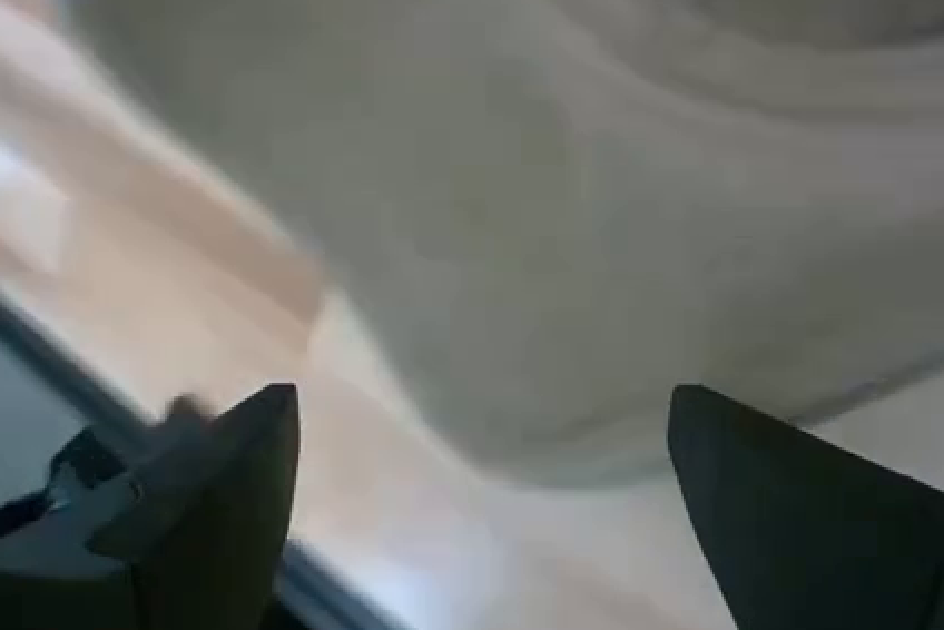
> Robot self-check: advance 11 centimetres in gripper direction; still short of the hat @ column 595, row 145?
nope
> The hat @ column 595, row 145 right of the gripper?
yep
